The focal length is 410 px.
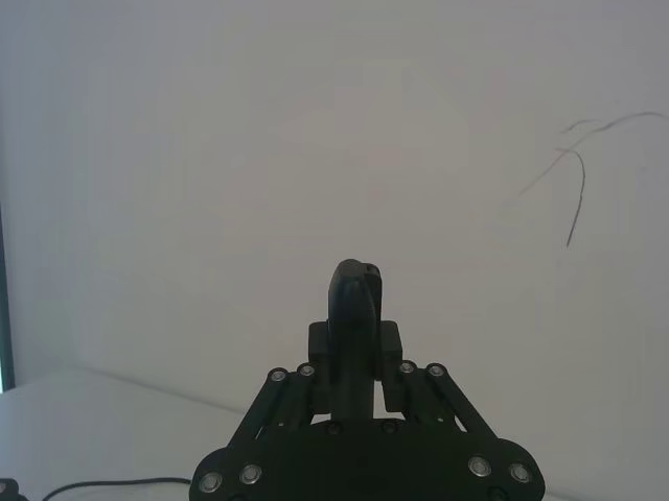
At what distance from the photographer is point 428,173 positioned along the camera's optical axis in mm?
510

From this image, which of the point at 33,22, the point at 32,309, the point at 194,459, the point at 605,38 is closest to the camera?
the point at 605,38

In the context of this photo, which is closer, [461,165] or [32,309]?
[461,165]

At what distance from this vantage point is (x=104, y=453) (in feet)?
1.796

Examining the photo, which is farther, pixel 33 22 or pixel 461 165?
pixel 33 22

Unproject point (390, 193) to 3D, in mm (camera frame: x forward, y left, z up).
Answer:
(530, -71, 72)

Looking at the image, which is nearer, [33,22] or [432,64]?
[432,64]

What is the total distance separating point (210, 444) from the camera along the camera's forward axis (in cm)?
57.6

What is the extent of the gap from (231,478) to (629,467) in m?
0.557

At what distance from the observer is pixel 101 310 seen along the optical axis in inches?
29.47

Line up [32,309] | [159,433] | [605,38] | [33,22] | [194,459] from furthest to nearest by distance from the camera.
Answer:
[32,309] → [33,22] → [159,433] → [194,459] → [605,38]

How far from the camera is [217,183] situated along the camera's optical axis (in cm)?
62.1

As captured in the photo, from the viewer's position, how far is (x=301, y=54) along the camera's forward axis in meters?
0.548

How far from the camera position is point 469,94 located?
482mm

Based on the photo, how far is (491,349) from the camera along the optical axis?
0.509 metres

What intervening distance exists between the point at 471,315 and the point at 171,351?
1.621ft

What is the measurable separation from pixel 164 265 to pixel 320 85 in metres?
0.383

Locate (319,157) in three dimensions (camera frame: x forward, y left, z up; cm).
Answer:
(55.8, 2.1, 12.5)

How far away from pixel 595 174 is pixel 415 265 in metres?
0.224

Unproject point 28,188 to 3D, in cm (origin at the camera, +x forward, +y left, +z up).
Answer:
(77.3, 58.0, 11.7)

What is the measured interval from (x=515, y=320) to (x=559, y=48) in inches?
12.22

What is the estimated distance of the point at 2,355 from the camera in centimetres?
85.4

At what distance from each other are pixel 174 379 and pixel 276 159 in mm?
421
